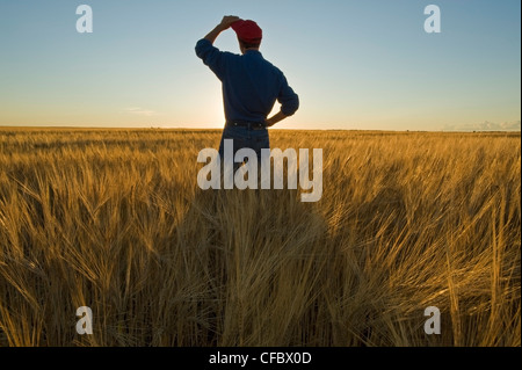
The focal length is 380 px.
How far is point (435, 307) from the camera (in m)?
1.22
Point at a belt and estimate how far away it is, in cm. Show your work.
Pixel: (247, 124)
Edges: (226, 123), (266, 127)
Size in the image = sqrt((266 - 226)^2 + (127 - 123)^2) = 40 px
Actual size ≈ 28.8 cm
Depth = focal length * actual size / size in the image = 380 * 28.8 / 40 = 273.6 cm
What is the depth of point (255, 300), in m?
1.20
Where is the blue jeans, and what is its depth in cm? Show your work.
Pixel: (245, 138)
Edges: (222, 138), (269, 139)
Size in the image = sqrt((269 - 222)^2 + (139 - 138)^2) = 47 px
Actual size ≈ 34.3 cm
Depth = focal length * actual size / size in the image = 380 * 34.3 / 47 = 277.3 cm
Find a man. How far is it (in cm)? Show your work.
Pixel: (247, 86)
Edges: (227, 16), (260, 158)
Size in the image = sqrt((260 - 227)^2 + (158 - 16)^2) = 146 px
Actual size ≈ 102.9 cm
Depth = focal length * actual size / size in the image = 380 * 102.9 / 146 = 267.8 cm
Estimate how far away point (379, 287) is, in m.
1.30
